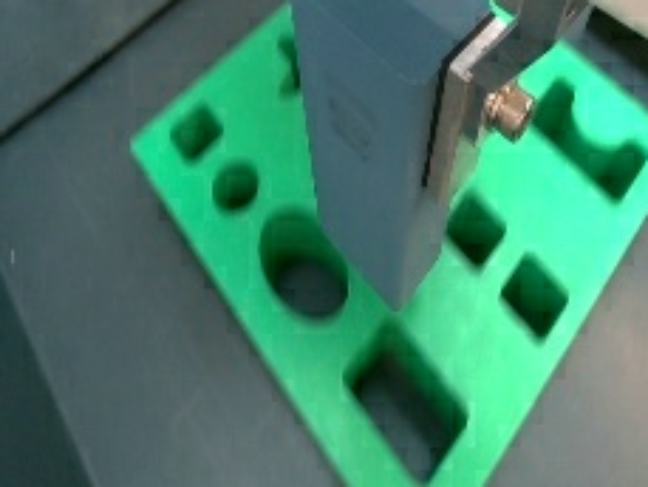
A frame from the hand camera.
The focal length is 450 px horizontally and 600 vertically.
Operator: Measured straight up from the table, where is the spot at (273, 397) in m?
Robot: Its height is 0.000 meters.
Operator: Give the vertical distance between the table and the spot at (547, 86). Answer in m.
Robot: Its height is 0.049 meters.
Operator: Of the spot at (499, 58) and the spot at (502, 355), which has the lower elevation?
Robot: It's the spot at (502, 355).
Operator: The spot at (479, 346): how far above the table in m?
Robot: Its height is 0.049 meters.
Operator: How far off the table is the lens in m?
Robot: It's 0.260 meters up.
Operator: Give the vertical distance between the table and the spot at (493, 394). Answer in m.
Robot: It's 0.049 meters up.
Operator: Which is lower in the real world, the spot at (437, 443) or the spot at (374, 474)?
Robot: The spot at (437, 443) is lower.
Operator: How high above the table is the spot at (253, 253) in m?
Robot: It's 0.049 meters up.
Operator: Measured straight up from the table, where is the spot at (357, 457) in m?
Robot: It's 0.049 meters up.
